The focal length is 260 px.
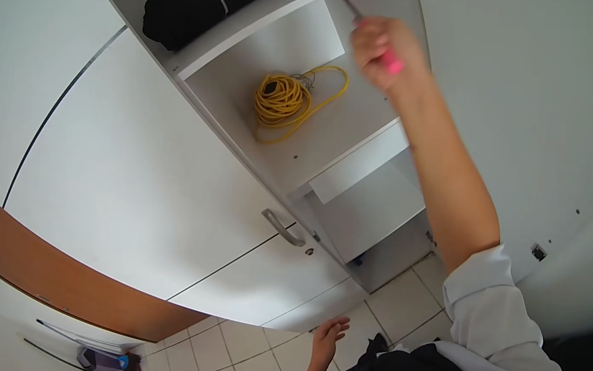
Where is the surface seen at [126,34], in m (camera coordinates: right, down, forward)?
(-0.185, -0.158, 0.202)

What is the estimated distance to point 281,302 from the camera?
0.797 metres

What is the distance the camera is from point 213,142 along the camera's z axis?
0.335 metres

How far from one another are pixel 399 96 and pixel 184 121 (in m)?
0.250

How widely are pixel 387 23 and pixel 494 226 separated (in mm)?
240

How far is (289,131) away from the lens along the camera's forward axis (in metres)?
0.639

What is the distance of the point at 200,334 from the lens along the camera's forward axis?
1.534m

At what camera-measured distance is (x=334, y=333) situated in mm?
462

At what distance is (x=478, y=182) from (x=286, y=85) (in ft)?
1.745

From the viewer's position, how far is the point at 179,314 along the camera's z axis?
1463mm

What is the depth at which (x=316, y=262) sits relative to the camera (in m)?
0.694

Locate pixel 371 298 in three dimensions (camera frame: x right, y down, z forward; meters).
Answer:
(0.387, 0.601, 1.247)

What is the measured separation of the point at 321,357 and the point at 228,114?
2.143ft

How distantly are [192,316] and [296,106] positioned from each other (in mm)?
1574

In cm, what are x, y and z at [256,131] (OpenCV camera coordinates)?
(-11.0, -14.5, 69.7)

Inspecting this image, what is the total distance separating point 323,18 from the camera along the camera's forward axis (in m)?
0.687

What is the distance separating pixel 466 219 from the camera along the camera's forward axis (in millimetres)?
216

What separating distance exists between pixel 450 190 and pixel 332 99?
0.483 meters
